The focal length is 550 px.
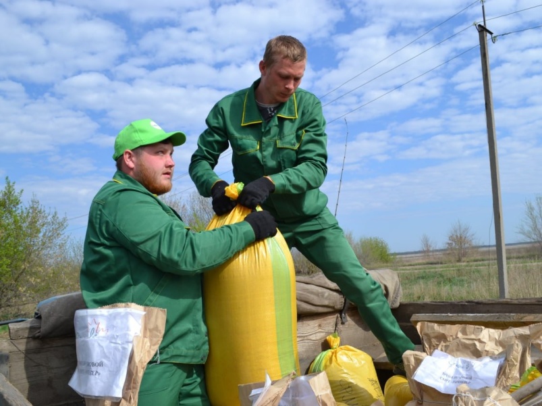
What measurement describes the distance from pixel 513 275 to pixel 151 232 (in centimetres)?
913

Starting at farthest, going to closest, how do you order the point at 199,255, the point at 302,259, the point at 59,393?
the point at 302,259 > the point at 59,393 > the point at 199,255

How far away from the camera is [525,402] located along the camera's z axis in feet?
4.86

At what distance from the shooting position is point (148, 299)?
2094mm

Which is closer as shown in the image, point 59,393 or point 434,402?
point 434,402

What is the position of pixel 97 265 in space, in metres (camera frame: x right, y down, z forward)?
(-0.68, 0.25, 2.15)

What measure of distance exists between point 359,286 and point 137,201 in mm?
1292

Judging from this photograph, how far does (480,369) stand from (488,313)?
1239mm

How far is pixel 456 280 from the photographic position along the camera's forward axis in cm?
1298

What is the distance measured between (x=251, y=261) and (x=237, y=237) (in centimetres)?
14

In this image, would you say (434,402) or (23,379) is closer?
(434,402)

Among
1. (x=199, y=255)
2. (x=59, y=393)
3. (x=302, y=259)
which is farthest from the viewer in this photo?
(x=302, y=259)

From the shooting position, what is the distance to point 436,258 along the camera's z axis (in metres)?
29.0

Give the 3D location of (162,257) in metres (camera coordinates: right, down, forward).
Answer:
(-0.41, 0.20, 2.04)

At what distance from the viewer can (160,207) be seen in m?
2.24

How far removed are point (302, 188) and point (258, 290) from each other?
0.64m

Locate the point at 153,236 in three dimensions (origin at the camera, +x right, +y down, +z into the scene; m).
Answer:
(-0.44, 0.12, 2.05)

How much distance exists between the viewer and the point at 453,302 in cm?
323

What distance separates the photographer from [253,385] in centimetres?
177

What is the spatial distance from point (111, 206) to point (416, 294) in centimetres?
921

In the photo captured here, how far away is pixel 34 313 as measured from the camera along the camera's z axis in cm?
259

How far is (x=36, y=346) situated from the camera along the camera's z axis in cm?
246

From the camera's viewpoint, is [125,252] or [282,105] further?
[282,105]
